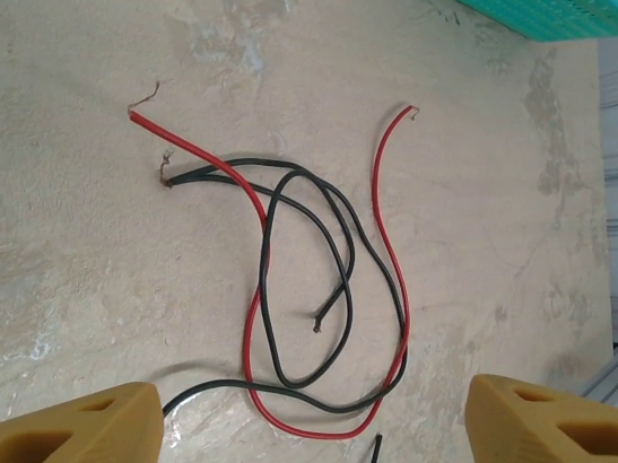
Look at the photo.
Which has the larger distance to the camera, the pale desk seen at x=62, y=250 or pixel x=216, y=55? Pixel x=216, y=55, by depth.
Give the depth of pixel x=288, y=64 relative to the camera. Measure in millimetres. Roughly 242 millimetres.
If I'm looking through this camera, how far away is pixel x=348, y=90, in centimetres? Around 27.3 centimetres.
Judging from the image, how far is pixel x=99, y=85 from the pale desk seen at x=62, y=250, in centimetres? My estimate is 6.8 centimetres.
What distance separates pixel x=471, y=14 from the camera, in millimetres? The depth is 375 millimetres.
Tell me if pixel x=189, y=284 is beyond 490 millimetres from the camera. no
